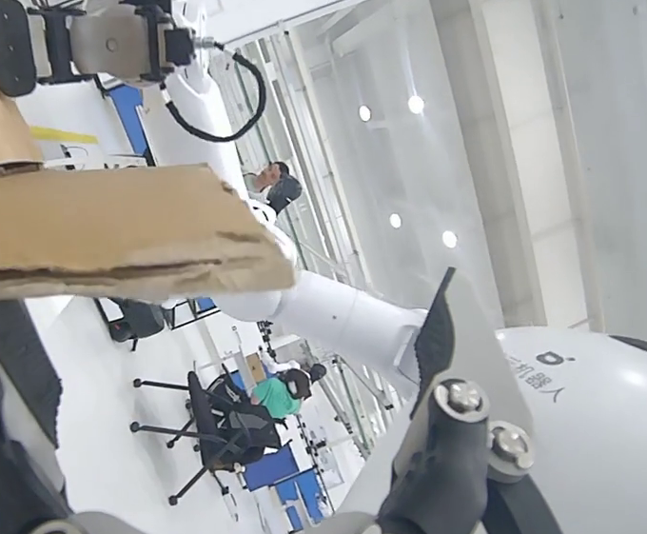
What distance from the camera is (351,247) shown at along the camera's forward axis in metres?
7.98

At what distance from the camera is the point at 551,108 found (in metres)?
6.94

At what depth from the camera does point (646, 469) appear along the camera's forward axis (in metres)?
0.29

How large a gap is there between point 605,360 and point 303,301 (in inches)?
13.07

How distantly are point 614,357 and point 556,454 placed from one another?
10.4cm

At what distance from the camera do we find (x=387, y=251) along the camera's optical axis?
7908 millimetres

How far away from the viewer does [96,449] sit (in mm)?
2032

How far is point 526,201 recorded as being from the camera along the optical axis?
23.512ft

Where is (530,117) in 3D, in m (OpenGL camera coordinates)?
(2.834, 2.086, -6.887)

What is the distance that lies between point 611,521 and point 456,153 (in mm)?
7262

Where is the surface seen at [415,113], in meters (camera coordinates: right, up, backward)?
(1.292, 2.202, -6.841)

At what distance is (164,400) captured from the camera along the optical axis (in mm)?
3292

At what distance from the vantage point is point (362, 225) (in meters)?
7.88

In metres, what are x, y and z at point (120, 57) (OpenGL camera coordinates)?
(-0.139, 0.147, -0.290)

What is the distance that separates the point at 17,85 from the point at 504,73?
7338 mm

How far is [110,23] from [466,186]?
7.39m

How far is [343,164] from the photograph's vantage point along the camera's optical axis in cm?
778.7
